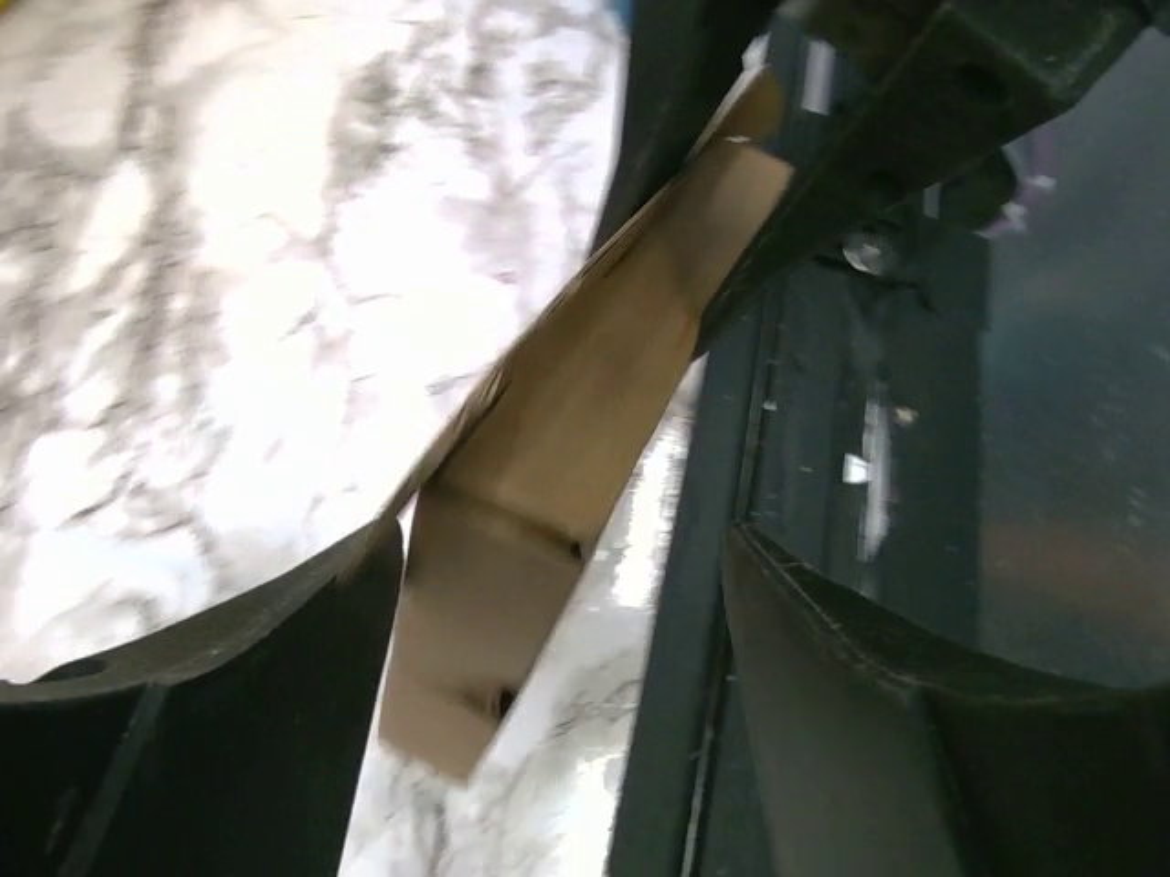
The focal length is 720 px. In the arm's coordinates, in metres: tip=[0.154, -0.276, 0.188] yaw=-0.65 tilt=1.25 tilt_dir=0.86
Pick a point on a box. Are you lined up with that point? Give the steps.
Box: at (585, 430)
Spot straight below the gripper: (559, 537)
Offset right in the image ≈ 0.004 m
Offset up in the image ≈ 0.019 m
Image right, in the arm's axes = (cos(yaw), sin(yaw)) = (cos(-0.65), sin(-0.65)) = (0.796, -0.605)
Image up, in the arm's axes = (-sin(yaw), cos(yaw)) = (0.605, 0.796)
Move = offset right · image right + offset up · image up = 0.004 · (0.796, -0.605) + 0.019 · (0.605, 0.796) = (0.015, 0.013) m
Target = tip + move = (0.154, -0.276) + (0.015, 0.013) = (0.169, -0.263) m
Length of the move = √(0.015² + 0.013²) = 0.01985 m
Lined up (within 0.02 m)? 0.01985 < 0.02, so yes
